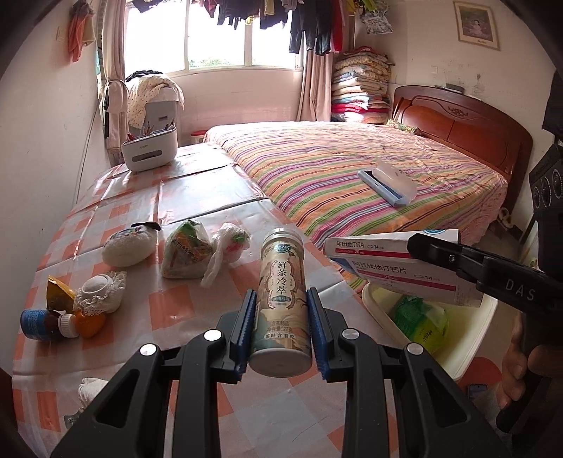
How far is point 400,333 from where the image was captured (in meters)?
0.19

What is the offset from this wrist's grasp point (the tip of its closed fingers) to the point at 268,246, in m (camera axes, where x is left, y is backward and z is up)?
(0.009, -0.019, 0.030)

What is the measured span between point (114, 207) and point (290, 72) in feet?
9.28

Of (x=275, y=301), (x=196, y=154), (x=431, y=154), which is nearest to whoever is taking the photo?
(x=275, y=301)

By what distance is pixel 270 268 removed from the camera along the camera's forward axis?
0.13m

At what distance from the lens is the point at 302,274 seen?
0.424ft

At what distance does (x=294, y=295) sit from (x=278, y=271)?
0.02 metres

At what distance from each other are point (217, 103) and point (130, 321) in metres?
2.66

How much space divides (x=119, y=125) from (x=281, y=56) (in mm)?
2179

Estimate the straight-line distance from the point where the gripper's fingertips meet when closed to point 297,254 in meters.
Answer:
0.03

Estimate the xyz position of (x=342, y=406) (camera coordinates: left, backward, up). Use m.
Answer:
(-0.053, -0.141, -0.146)

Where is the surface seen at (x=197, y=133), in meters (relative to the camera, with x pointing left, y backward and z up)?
(0.972, -2.155, 1.226)

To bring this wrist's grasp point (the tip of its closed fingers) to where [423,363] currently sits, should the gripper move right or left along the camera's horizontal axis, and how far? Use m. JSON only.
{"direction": "right", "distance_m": 0.051}

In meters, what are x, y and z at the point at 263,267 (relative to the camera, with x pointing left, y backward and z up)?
(0.012, -0.136, -0.018)

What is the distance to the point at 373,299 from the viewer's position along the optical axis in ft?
0.74

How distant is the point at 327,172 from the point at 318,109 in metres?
2.43

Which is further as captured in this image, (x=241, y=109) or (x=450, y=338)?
(x=241, y=109)

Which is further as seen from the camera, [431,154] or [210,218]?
[431,154]

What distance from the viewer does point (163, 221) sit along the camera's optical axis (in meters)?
0.37

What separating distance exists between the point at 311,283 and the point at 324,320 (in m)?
0.17

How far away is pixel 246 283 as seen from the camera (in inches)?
10.19

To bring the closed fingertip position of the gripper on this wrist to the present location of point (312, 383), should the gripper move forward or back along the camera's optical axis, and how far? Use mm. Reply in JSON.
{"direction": "forward", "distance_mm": 31}

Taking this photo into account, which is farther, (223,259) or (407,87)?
(407,87)

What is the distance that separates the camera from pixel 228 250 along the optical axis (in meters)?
0.26

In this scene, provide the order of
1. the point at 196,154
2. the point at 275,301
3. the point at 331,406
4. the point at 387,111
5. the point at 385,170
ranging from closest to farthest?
the point at 275,301 < the point at 331,406 < the point at 385,170 < the point at 196,154 < the point at 387,111

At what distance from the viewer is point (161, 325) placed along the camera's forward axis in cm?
20.2

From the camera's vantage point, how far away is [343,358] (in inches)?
2.76
